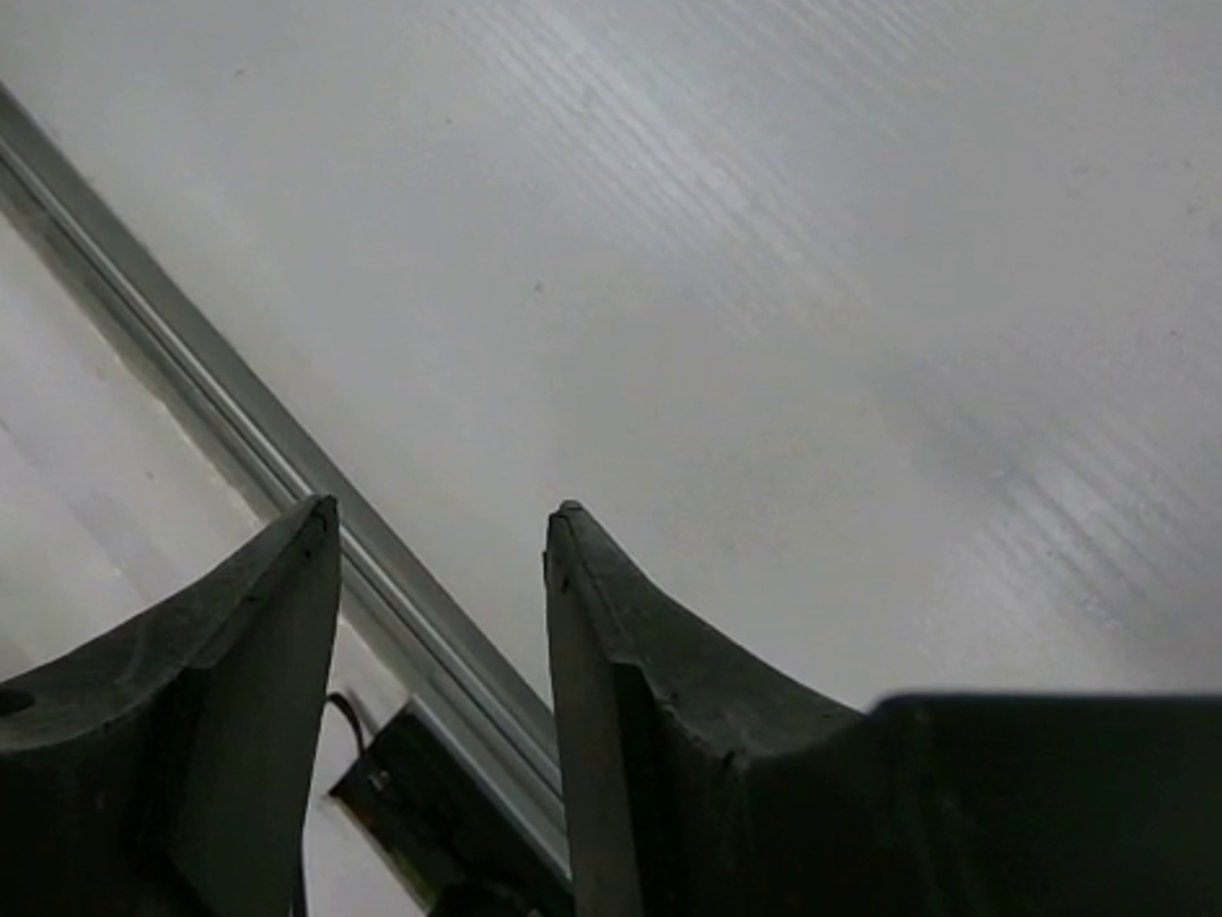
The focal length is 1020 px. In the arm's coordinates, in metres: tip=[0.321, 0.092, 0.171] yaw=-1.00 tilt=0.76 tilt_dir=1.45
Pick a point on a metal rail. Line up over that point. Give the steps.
Metal rail: at (469, 692)
Spot straight below the gripper: (821, 265)
Gap right in the picture ≈ -0.123 m
Gap up in the picture ≈ -0.206 m
Picture right, in the arm's axes = (cos(yaw), sin(yaw)) = (cos(-1.00), sin(-1.00)) = (0.540, -0.841)
Picture up, in the arm's axes = (-sin(yaw), cos(yaw)) = (0.841, 0.540)
Move = gap right · picture right + gap up · picture up = -0.123 · (0.540, -0.841) + (-0.206) · (0.841, 0.540) = (-0.240, -0.008) m
Goal = tip + move = (0.321, 0.092) + (-0.240, -0.008) = (0.081, 0.084) m
Distance to move = √((-0.240)² + (-0.008)²) = 0.240 m
Lined up before the move (within 0.02 m)? 0.240 ≥ 0.02, so no
